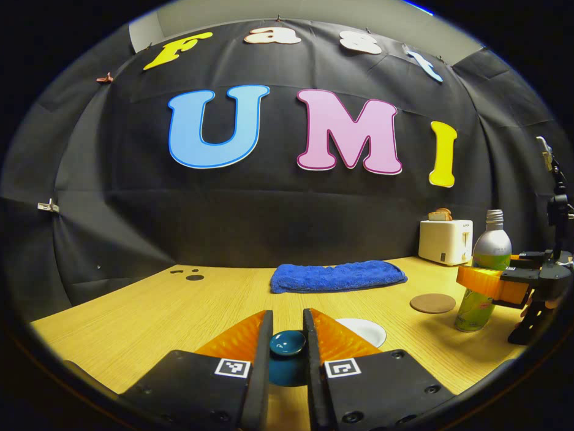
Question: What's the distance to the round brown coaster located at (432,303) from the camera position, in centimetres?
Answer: Relative to the camera, the round brown coaster located at (432,303) sits at a depth of 26.0 centimetres.

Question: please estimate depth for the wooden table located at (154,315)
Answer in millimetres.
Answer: The z-distance from the camera to the wooden table located at (154,315) is 247 millimetres.

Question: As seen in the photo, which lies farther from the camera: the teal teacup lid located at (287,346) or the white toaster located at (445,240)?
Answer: Comparing how far the teal teacup lid located at (287,346) and the white toaster located at (445,240) are from the camera, the farther is the white toaster.

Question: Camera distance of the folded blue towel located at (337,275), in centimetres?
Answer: The folded blue towel located at (337,275) has a depth from the camera of 47.4 centimetres.

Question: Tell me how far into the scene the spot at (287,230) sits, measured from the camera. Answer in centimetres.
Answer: From where the picture was taken, the spot at (287,230) is about 60.2 centimetres away.

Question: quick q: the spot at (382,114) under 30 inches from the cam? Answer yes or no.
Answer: Yes

